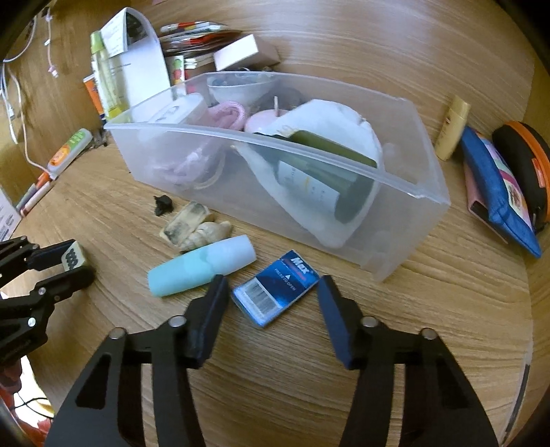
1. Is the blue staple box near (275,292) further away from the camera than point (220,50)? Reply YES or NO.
NO
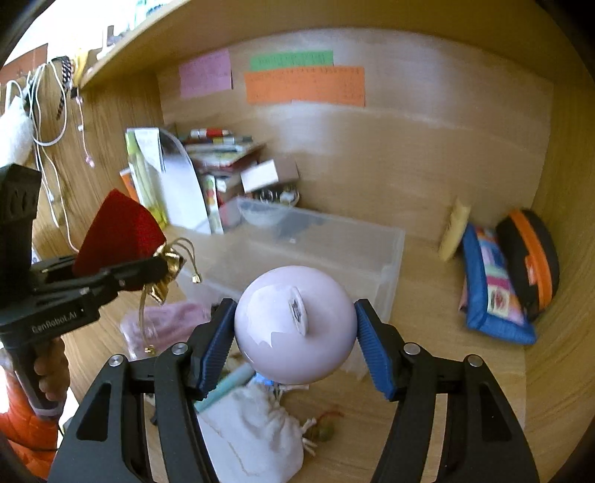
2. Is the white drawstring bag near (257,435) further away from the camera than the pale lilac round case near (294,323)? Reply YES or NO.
YES
